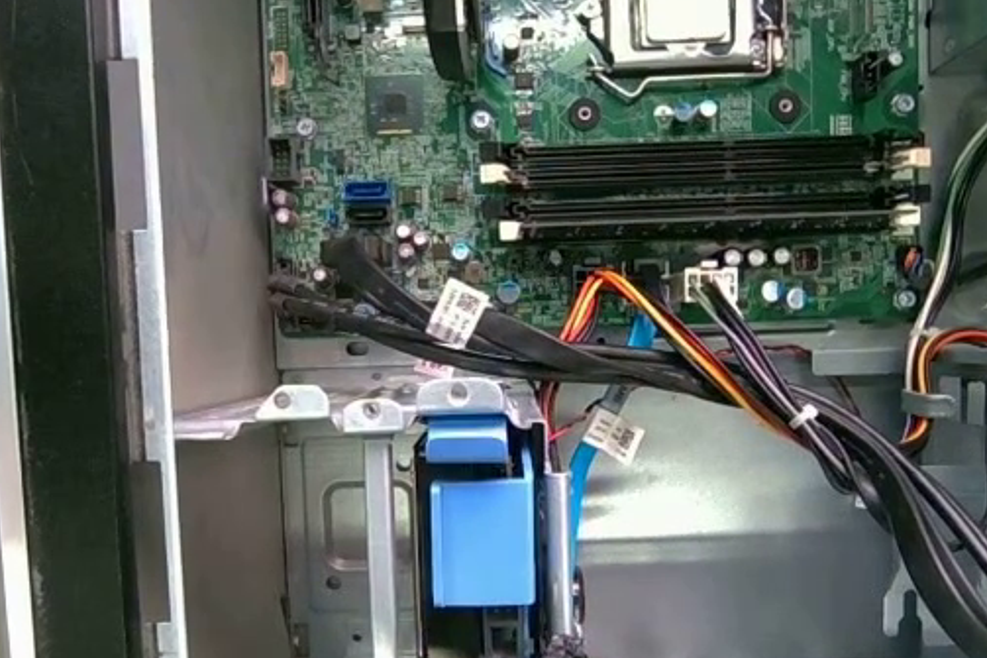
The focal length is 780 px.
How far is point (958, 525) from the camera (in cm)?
21.6
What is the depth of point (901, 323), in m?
0.298
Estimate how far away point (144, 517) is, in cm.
14.8
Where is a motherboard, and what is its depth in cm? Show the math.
Position in the image: (526, 97)
Endpoints: (269, 116), (919, 116)
Size in pixels = 919 - 269 = 650 px
Actual size ≈ 24.3 cm
Depth = focal length · actual size / size in pixels = 780 · 24.3 / 650 = 29.2 cm
